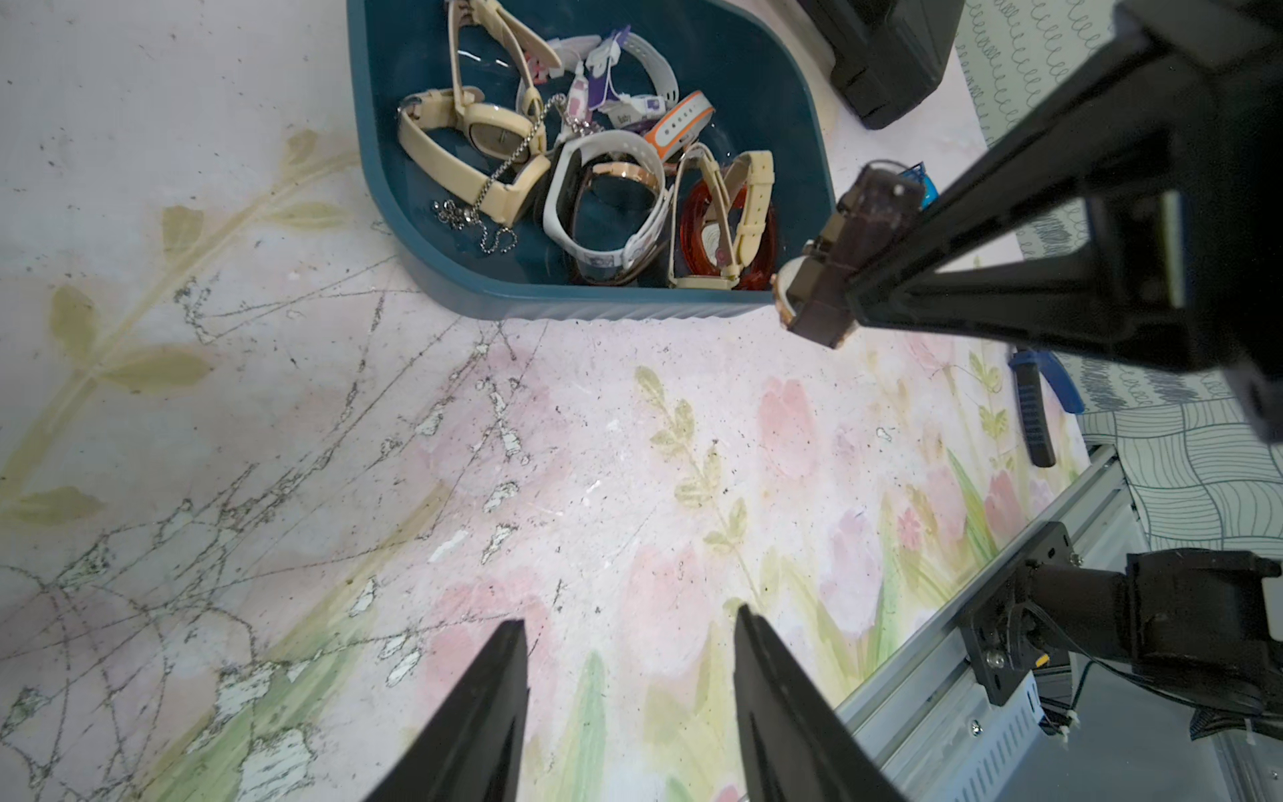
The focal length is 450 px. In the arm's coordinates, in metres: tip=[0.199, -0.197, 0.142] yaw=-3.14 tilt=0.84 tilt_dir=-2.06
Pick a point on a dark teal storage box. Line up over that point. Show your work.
Dark teal storage box: pixel (728, 57)
Going straight down, the gripper lands at: (501, 574)
Gap right in the picture ≈ 0.105 m
Gap up in the picture ≈ 0.277 m
Picture right, in the arm's axes = (cos(yaw), sin(yaw)) = (cos(-3.14), sin(-3.14)) = (-1.000, -0.002)
Picture up, in the arm's axes = (-sin(yaw), cos(yaw)) = (0.002, -1.000)
Move = gap right × picture right + gap up × picture up = 0.105 × (-1.000, -0.002) + 0.277 × (0.002, -1.000) = (-0.104, -0.277) m
New position = tip + move = (0.199, -0.197) + (-0.104, -0.277) = (0.095, -0.474) m
Length of the move = √((-0.104)² + (-0.277)²) = 0.296 m
Lined up before the move (within 0.02 m)? 0.296 ≥ 0.02, so no
